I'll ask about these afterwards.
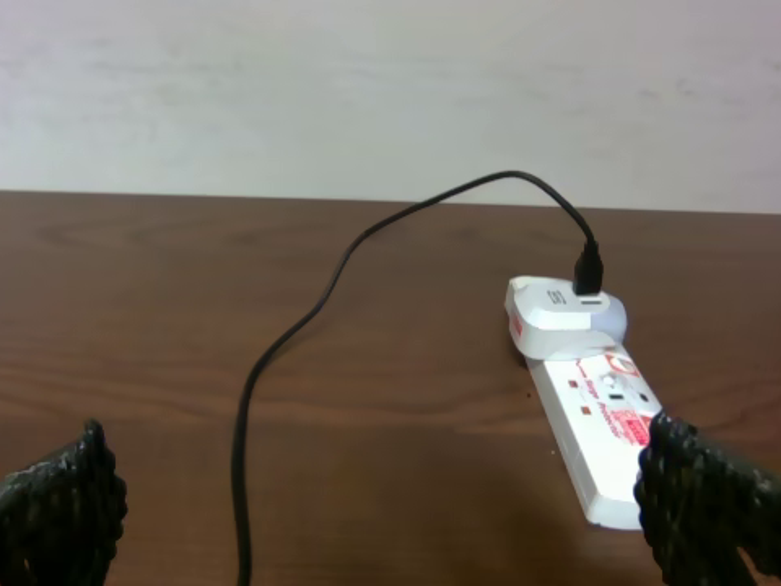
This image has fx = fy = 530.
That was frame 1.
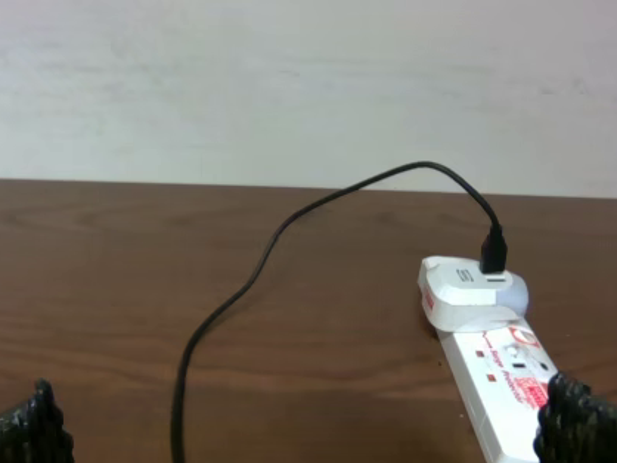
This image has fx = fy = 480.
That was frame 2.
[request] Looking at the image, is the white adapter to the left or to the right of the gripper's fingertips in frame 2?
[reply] right
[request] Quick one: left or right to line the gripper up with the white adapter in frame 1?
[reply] right
